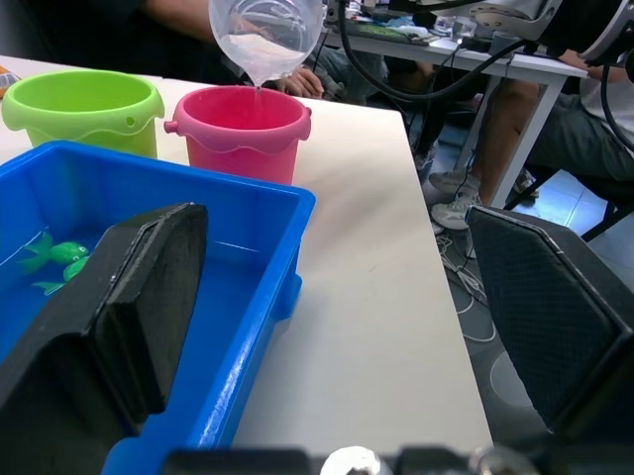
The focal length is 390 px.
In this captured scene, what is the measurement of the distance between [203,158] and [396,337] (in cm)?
20.5

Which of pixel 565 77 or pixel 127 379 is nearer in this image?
pixel 127 379

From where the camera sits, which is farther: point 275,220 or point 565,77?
point 565,77

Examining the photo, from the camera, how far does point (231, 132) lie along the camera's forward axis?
0.293 metres

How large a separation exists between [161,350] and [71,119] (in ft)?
0.931

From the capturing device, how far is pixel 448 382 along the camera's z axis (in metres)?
0.250

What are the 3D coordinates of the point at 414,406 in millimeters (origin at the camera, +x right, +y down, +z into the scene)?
(60, 104, 234)

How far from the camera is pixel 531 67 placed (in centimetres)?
97.8

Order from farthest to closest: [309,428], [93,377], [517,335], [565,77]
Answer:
[565,77]
[309,428]
[517,335]
[93,377]

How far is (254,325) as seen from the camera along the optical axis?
17.4cm

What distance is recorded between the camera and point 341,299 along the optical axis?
29.5 centimetres

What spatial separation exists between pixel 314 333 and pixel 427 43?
0.997 m

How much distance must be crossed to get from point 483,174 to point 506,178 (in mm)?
173

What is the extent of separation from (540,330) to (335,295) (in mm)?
230

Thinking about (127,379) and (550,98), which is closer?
(127,379)

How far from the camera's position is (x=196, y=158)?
32.4 cm

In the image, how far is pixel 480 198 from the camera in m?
1.430

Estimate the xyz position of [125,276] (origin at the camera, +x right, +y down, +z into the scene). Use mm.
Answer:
(-30, 6, 60)

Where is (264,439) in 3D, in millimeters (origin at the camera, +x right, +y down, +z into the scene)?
(-27, 109, 205)

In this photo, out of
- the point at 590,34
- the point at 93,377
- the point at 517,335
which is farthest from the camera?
the point at 590,34

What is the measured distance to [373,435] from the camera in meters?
0.217

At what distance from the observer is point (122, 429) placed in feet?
0.213
